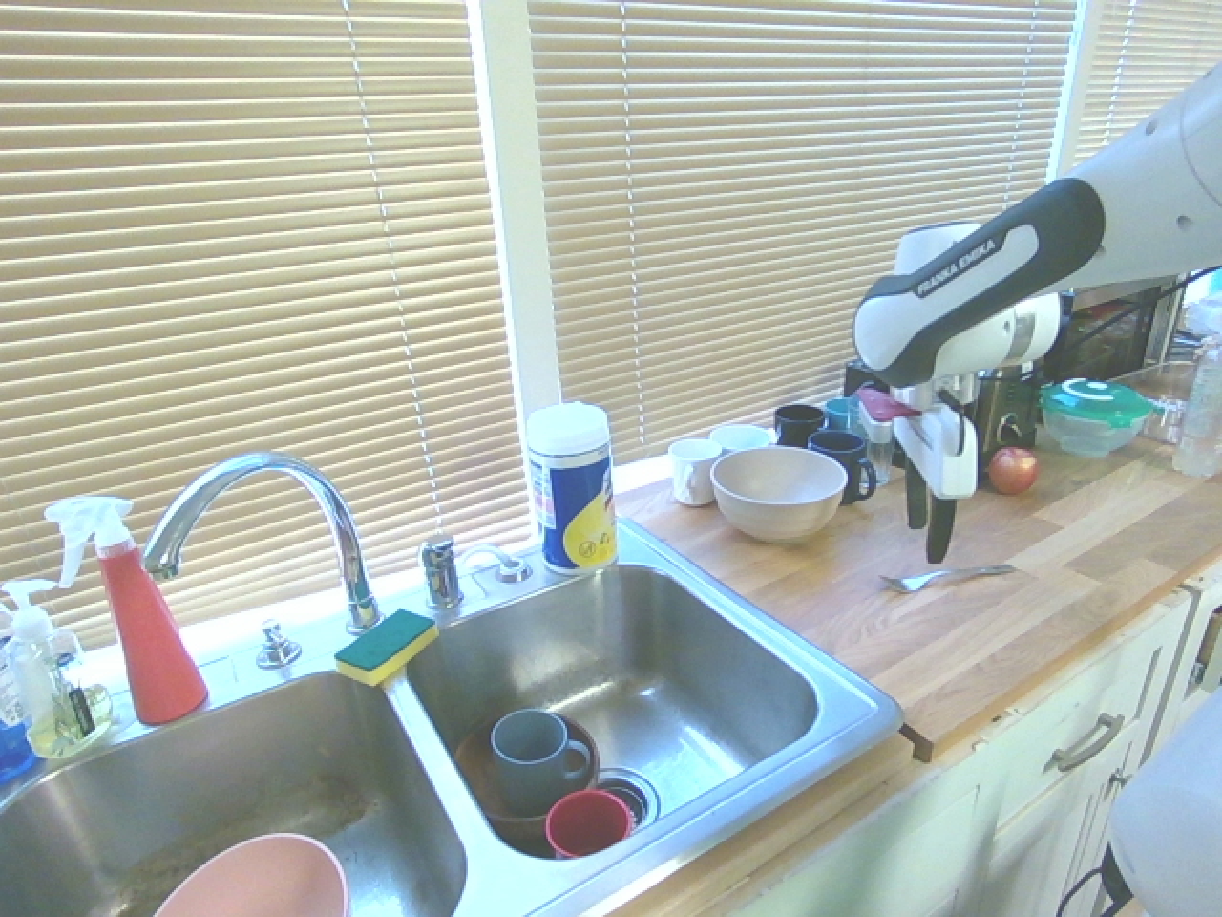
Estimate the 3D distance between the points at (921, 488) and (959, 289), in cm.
36.6
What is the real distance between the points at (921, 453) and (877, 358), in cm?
18.0
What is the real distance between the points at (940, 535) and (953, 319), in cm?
30.1
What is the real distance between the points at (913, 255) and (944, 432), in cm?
17.3
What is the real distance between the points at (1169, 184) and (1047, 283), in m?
0.087
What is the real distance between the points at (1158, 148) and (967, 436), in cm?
31.7
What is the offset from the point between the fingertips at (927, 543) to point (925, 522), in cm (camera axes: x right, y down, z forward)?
1.2, -2.1, 3.4
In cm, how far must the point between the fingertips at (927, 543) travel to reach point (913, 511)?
4.6
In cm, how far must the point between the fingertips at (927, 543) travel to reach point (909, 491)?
6.3
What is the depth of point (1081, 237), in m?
0.471
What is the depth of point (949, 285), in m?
0.568
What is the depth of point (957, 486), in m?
0.724
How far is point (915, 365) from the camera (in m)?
0.630
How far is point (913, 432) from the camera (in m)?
0.813
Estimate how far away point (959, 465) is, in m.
0.718
